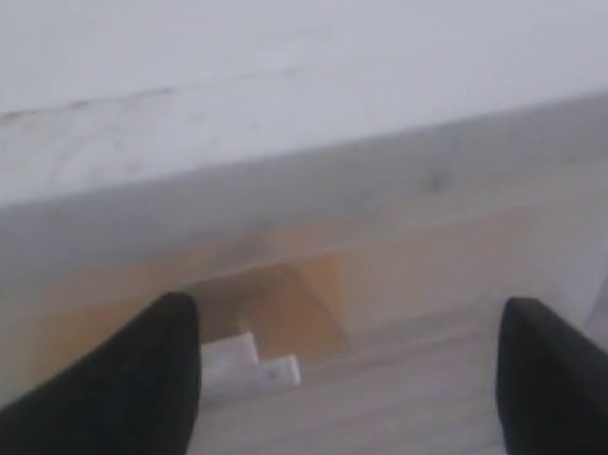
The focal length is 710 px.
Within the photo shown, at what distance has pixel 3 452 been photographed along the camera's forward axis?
8.2cm

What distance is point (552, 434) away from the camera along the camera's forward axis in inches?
4.04

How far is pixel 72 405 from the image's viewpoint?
9.2 centimetres

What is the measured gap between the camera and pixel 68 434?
87mm

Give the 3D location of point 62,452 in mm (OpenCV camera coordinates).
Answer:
(-27, 25, 84)

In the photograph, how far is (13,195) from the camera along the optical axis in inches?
4.31

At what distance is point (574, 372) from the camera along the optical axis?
0.316ft

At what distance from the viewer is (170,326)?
11.8 centimetres

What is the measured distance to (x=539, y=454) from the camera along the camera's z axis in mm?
108

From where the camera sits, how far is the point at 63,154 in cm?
11.3
